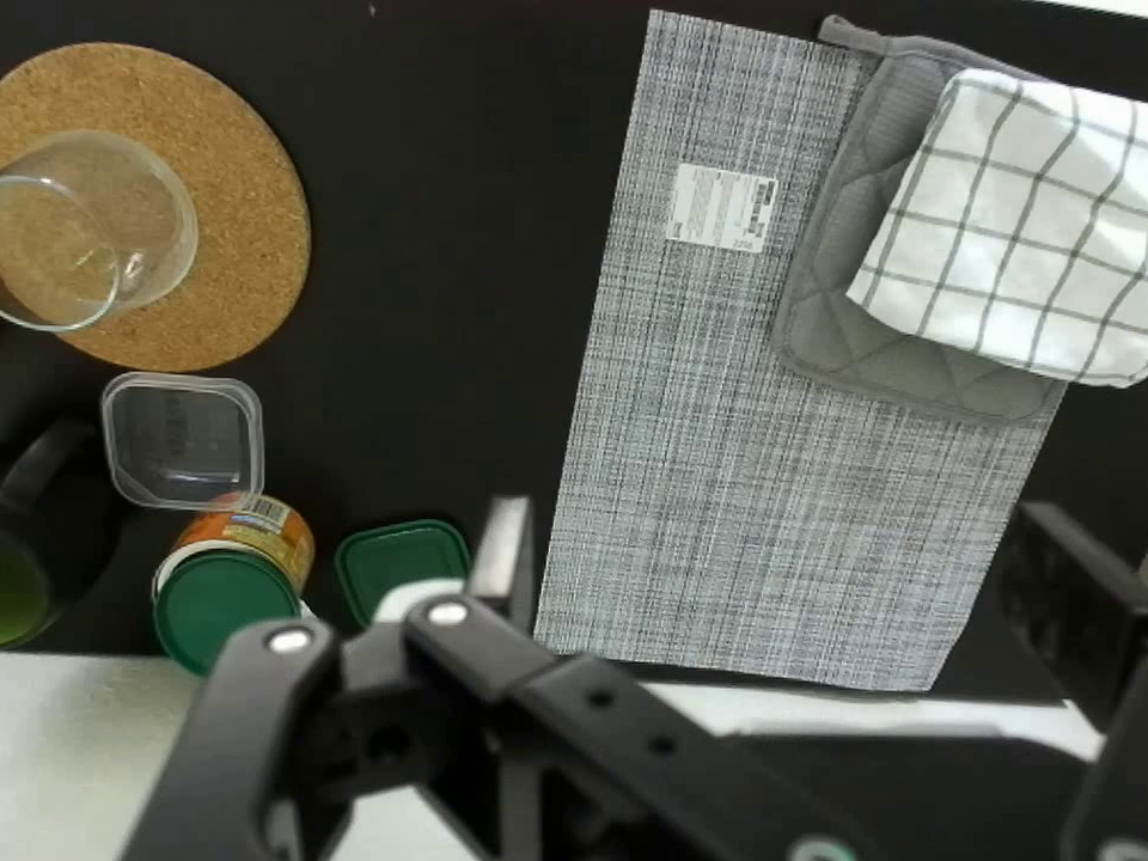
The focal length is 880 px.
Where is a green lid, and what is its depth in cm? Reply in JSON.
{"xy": [226, 590], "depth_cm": 53.5}
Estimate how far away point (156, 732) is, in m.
0.580
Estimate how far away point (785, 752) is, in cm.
9.1
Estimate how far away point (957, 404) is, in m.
0.590
